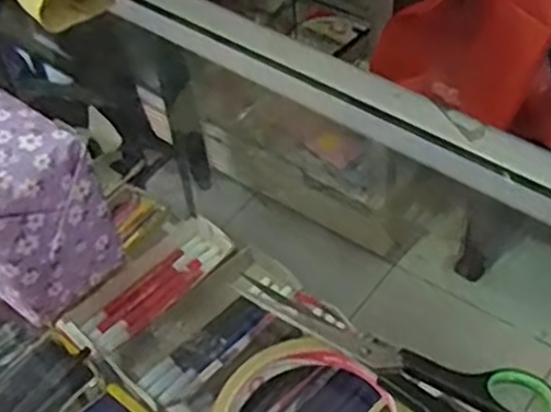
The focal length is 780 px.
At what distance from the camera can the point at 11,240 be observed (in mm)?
354

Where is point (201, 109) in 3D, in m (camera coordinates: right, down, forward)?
(-0.155, -0.203, 1.661)

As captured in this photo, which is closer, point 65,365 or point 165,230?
point 65,365

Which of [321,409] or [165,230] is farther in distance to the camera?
[165,230]

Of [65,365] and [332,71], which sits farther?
[65,365]

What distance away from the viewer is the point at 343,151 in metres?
1.559

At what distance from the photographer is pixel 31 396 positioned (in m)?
0.591

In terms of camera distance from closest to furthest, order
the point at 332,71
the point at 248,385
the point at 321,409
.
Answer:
1. the point at 248,385
2. the point at 332,71
3. the point at 321,409

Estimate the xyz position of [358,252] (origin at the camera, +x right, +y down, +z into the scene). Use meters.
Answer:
(0.183, 0.102, 1.707)

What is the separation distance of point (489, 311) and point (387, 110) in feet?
4.645

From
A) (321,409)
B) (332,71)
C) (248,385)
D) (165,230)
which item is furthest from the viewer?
(165,230)

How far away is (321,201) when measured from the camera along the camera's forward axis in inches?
65.78

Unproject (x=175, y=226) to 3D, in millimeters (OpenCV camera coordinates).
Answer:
(-91, 19, 722)

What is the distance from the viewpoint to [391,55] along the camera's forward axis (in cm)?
129.2

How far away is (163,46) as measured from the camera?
4.992 feet

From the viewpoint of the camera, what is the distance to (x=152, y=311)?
2.151 ft

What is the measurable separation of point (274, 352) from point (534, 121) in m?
0.888

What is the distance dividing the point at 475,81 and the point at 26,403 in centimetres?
89.8

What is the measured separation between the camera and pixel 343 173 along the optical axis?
158.5 centimetres

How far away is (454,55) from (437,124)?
804 millimetres

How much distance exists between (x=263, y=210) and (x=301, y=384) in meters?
1.225

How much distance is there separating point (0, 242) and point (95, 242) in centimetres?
5.5

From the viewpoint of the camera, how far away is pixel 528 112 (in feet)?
3.725
